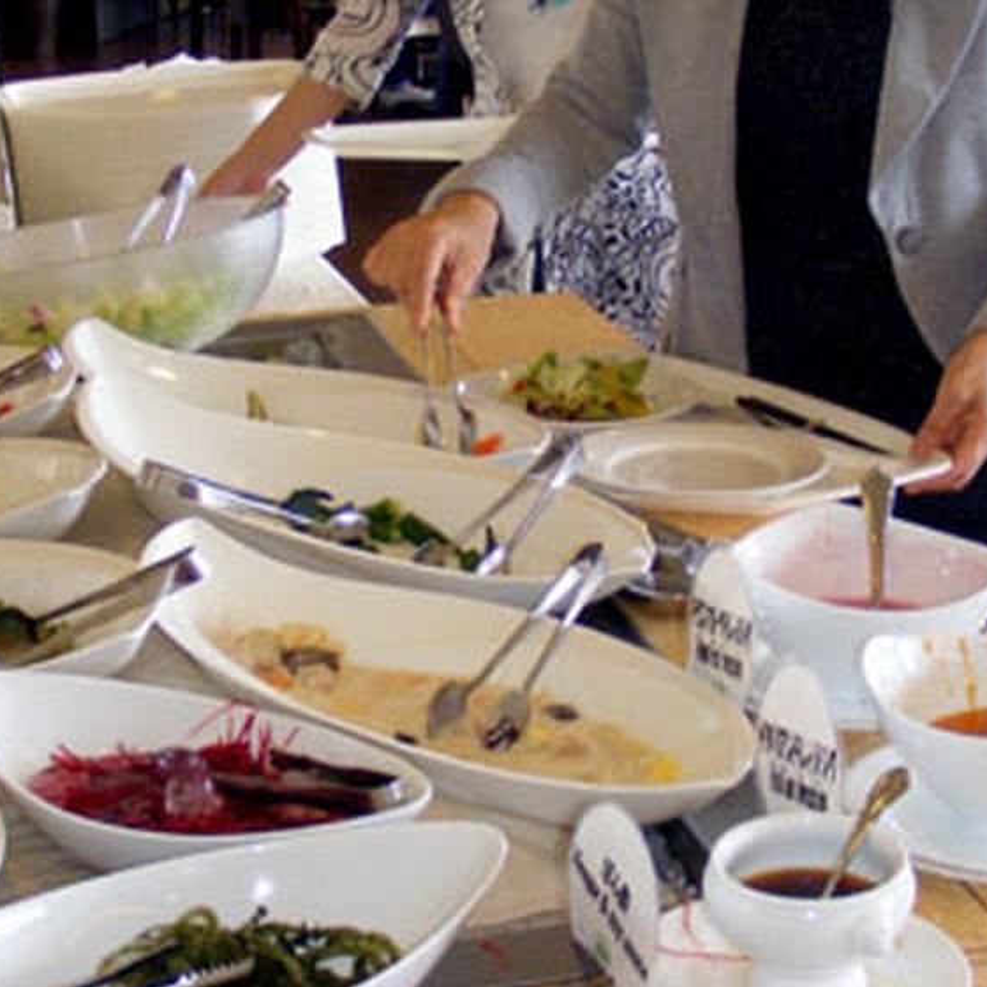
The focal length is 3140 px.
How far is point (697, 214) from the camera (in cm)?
279.4
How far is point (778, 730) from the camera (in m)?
1.866
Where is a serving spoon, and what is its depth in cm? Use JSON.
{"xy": [866, 822], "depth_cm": 171.4}
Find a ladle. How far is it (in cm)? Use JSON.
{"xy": [876, 527], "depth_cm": 212.2}
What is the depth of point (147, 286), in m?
2.786
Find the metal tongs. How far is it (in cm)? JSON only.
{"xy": [519, 700], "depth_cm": 202.8}
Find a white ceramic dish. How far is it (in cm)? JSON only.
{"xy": [459, 654], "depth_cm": 211.2}
